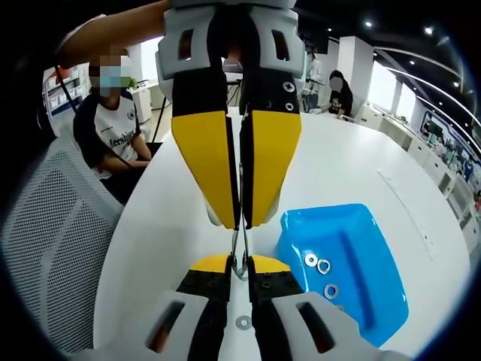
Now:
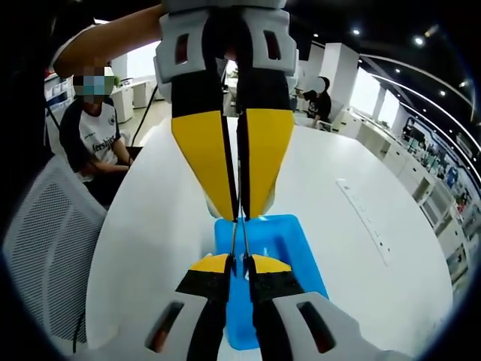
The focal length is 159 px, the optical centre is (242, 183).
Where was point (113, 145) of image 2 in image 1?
[132, 140]
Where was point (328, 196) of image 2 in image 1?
[375, 187]
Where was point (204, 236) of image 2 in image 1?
[257, 234]
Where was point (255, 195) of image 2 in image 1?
moved
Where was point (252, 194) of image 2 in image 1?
moved
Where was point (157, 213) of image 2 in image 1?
[191, 206]
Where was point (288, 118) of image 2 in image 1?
moved
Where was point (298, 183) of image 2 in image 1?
[346, 173]
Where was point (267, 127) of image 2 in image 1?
moved
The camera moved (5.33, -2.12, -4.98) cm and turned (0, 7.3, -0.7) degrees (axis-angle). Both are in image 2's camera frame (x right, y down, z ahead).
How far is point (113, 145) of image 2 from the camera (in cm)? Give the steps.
Same point in image 1: (132, 140)
Lens distortion: too large to triangulate
Depth by eye ≈ 62.2 cm
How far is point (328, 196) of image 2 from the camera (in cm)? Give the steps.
Same point in image 1: (375, 187)
Lens distortion: too large to triangulate
Depth by eye ≈ 35.8 cm
